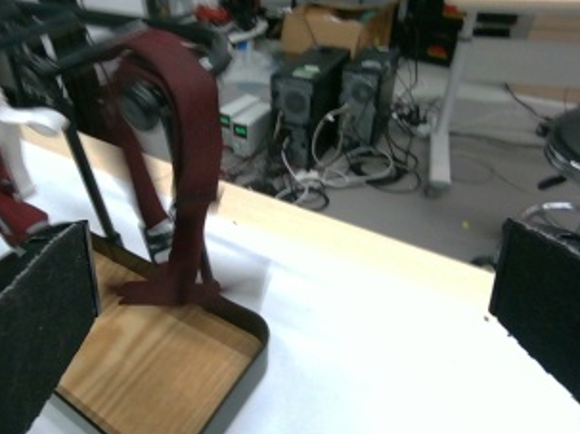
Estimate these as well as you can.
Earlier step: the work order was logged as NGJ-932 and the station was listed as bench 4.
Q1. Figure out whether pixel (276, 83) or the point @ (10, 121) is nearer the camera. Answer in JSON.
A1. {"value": "point @ (10, 121)"}

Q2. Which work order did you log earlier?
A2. NGJ-932

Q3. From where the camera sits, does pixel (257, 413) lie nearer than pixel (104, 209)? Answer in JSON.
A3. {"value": true}

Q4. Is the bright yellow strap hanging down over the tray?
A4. The strap hanging over the tray is dark maroon, not bright yellow.

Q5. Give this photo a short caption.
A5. Maroon strap above a wood-bottomed tray

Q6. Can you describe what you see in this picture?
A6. A dark maroon strap hangs over a dark-rimmed tray with a wood-look base on a white tabletop, with computers and tangled cables on the floor behind.

